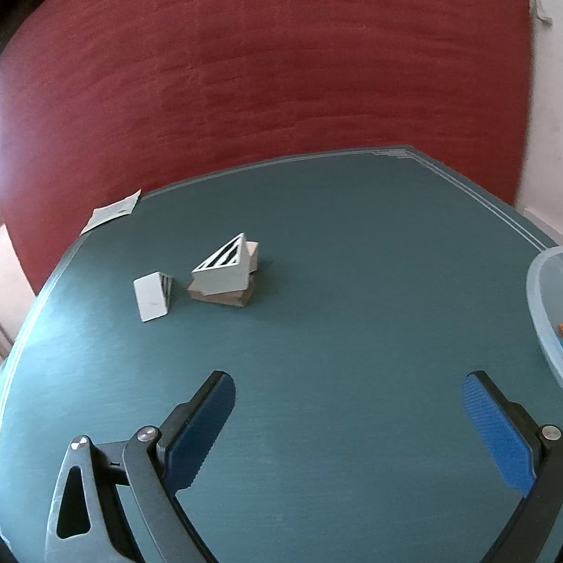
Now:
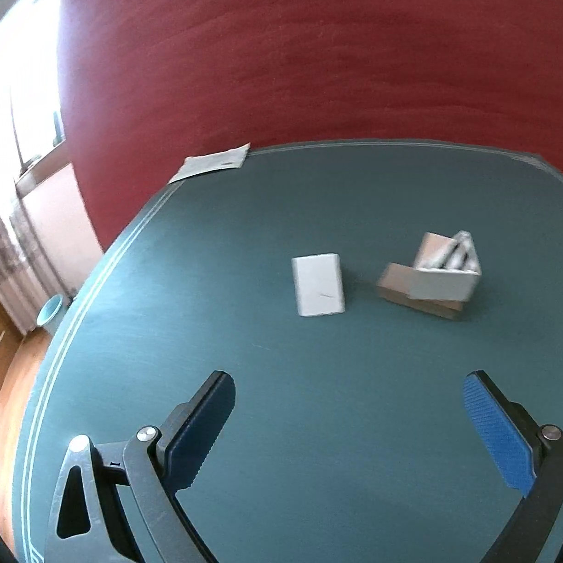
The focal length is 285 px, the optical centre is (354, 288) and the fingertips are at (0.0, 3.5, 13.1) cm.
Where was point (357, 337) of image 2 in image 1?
[174, 334]
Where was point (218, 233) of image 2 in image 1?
[105, 272]
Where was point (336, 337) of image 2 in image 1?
[162, 336]
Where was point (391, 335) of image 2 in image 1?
[199, 328]
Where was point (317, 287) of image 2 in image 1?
[149, 299]
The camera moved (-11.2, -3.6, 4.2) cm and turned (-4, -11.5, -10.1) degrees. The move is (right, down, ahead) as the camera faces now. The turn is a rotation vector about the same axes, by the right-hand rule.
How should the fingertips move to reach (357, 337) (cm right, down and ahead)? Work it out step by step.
Match in image 1: (174, 334)
Lens distortion: too large to triangulate
Depth: about 20.1 cm
Right of the camera = (x - centre x) * depth / focal length = (357 - 354) * 20.1 / 285 = 0.2 cm
Down from the camera = (y - centre y) * depth / focal length = (337 - 288) * 20.1 / 285 = 3.5 cm
From the fingertips = (right, down, depth) - fingertips = (0.2, 3.5, 20.1) - (0.0, 3.5, 13.1) = (0.2, 0.0, 7.0) cm
Between the fingers? no
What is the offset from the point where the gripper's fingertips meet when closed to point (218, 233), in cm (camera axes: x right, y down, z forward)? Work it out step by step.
Match in image 1: (105, 272)
Lens distortion: too large to triangulate
Depth: about 29.6 cm
Right of the camera: about -15.5 cm
Down from the camera: about -6.3 cm
From the fingertips = (right, down, depth) - fingertips = (-15.5, -6.3, 29.6) - (0.0, 3.5, 13.1) = (-15.5, -9.8, 16.5) cm
Between the fingers? no
